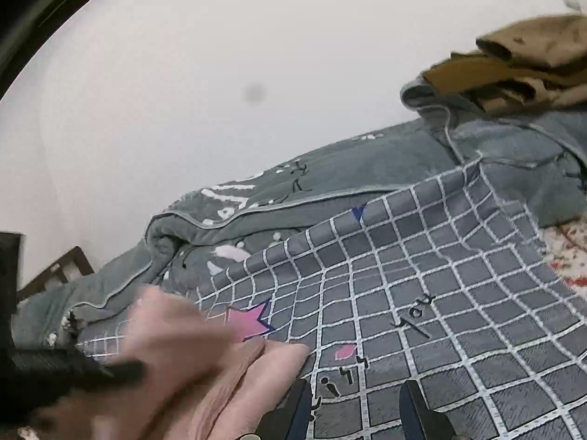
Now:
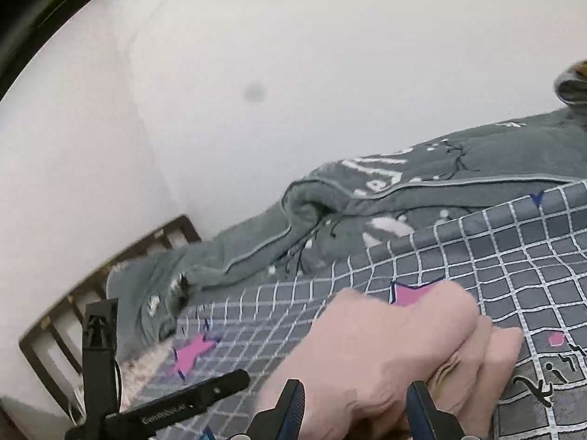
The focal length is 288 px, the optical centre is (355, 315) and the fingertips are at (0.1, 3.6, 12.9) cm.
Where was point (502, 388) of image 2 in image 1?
[273, 404]
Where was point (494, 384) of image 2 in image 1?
[255, 401]
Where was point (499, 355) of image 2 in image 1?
[266, 372]
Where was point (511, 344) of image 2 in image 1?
[281, 360]
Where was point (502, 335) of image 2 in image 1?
[277, 352]
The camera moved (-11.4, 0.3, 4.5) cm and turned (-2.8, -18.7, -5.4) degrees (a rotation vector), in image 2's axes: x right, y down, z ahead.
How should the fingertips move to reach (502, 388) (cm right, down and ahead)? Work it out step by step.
In image 1: (273, 404)
Lens distortion: too large to triangulate
Depth ≈ 19.1 cm
Right of the camera ≈ 11.0 cm
Down from the camera ≈ 5.5 cm
Offset = (right, down, depth) − fingertips = (11.0, 5.5, 19.1) − (0.1, 3.6, 12.9) = (10.9, 1.9, 6.2) cm
If I closed now, would that point be between the fingertips? no
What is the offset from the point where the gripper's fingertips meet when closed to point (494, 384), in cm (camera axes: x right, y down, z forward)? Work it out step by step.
In image 1: (255, 401)
Lens distortion: too large to triangulate
Depth ≈ 18.9 cm
Right of the camera ≈ 10.2 cm
Down from the camera ≈ 5.1 cm
Offset = (right, down, depth) − fingertips = (10.2, 5.1, 18.9) − (0.1, 3.6, 12.9) = (10.1, 1.5, 6.0) cm
If I closed now, would that point be between the fingertips? no
